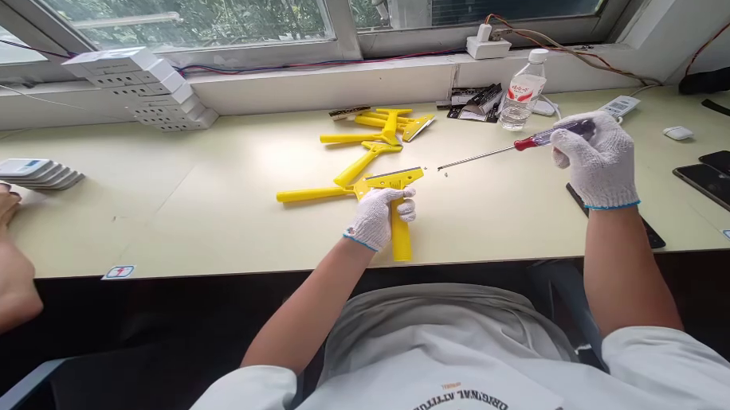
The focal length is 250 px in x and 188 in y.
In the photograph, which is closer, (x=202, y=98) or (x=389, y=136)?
(x=389, y=136)

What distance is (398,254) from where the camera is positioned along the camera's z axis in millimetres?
402

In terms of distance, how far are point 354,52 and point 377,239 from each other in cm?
63.3

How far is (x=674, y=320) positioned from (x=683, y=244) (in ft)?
0.59

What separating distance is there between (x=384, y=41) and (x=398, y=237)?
2.212 ft

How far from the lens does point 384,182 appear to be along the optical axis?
1.386 feet

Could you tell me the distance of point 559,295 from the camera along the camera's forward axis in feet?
1.58

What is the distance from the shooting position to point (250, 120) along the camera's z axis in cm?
76.4

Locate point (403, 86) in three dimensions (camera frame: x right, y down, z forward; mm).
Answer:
(102, -425, 624)

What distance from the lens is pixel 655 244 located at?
34.4 centimetres

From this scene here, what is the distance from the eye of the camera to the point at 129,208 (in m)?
0.61

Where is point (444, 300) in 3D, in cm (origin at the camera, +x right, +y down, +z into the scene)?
(15.0, 22.7, 48.9)

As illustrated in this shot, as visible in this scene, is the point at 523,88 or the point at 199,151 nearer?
the point at 523,88

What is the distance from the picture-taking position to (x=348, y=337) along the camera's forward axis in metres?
0.53

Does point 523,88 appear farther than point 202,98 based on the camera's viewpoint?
No

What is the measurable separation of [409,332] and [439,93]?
726 mm

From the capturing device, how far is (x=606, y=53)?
19.08 inches

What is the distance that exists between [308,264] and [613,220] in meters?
0.48

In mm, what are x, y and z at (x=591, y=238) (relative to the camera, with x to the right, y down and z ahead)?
(293, 58, 300)

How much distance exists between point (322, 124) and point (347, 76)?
18.4 centimetres

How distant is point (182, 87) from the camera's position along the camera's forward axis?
668 millimetres
